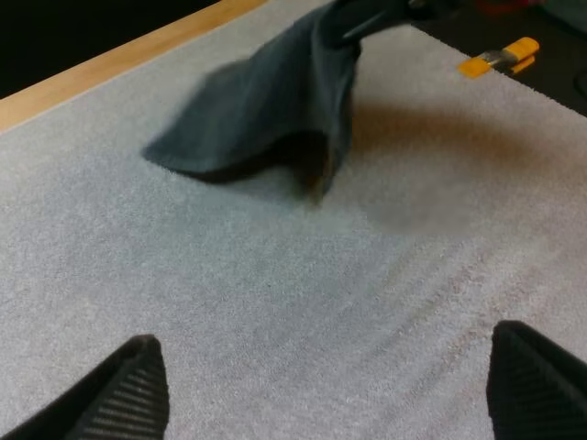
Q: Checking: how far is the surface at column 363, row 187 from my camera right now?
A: 55.7 cm
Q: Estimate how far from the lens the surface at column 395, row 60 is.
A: 69.5 cm
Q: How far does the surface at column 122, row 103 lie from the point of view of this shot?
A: 62.8 cm
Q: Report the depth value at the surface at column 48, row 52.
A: 68.9 cm
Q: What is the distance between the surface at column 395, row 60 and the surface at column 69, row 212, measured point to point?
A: 42.0 cm
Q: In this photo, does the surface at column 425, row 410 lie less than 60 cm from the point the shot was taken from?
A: Yes
